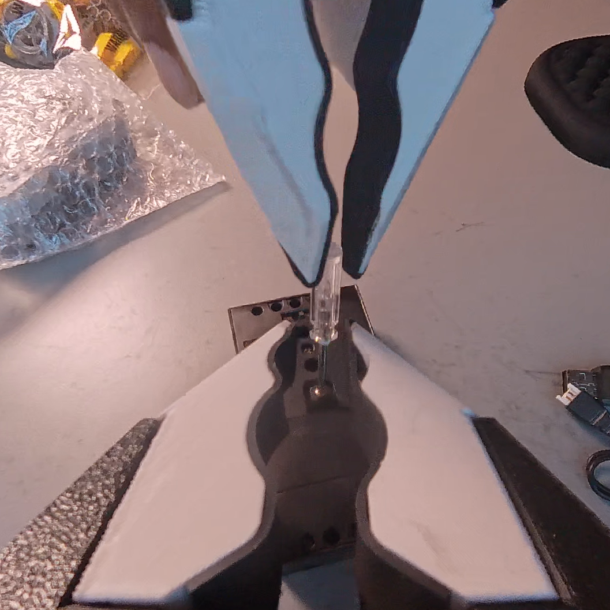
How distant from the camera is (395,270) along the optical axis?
241 millimetres

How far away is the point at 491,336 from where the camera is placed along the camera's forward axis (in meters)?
0.212

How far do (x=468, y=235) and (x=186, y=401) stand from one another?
20.1 centimetres

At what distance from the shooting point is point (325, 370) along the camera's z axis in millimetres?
167

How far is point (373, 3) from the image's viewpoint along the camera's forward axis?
0.349 ft

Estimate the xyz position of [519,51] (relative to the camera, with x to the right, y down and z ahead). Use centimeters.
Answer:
(16.3, -18.4, 37.7)

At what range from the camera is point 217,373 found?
0.366 ft

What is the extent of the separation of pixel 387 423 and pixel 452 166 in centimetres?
23.8

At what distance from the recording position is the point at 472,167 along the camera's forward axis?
0.292m

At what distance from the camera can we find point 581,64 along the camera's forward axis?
12.85 inches

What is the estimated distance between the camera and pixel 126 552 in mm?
66

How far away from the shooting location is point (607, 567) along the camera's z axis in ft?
0.197

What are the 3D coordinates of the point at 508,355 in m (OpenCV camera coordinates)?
(0.093, 0.025, 0.205)

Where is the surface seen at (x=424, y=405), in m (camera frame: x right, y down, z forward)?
(0.026, 0.023, 0.097)
